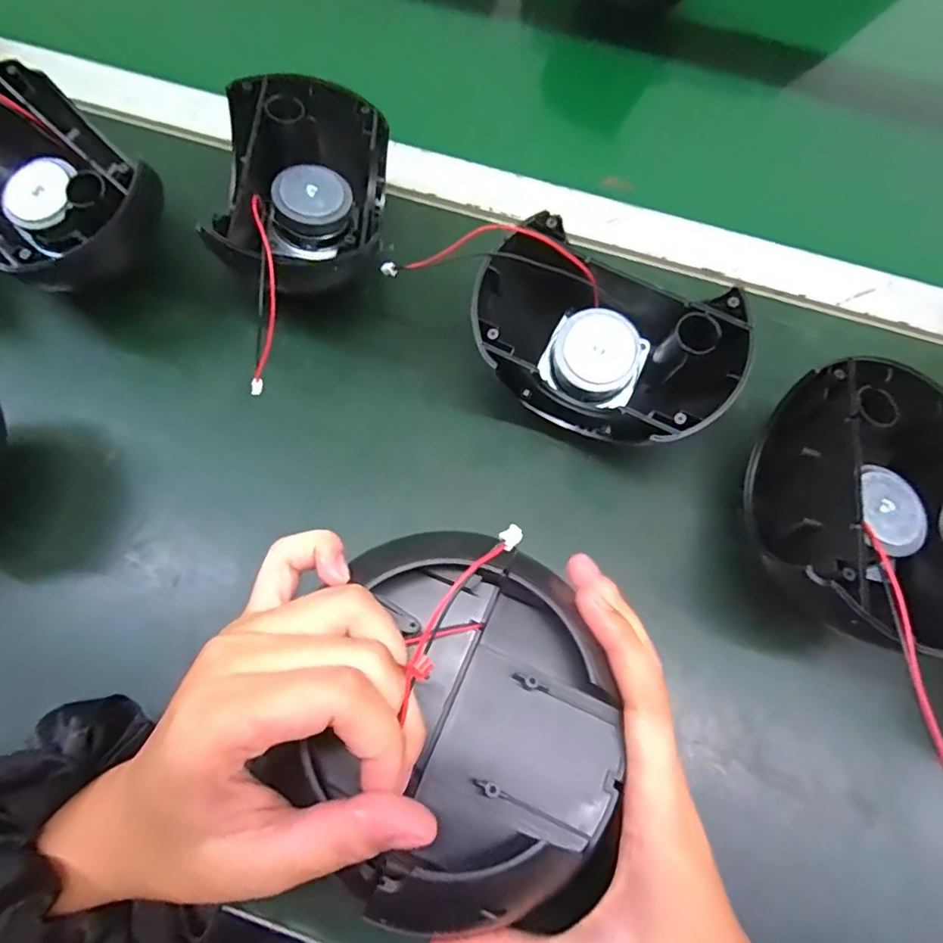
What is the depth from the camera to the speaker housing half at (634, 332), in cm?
30.5
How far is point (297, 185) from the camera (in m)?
0.305
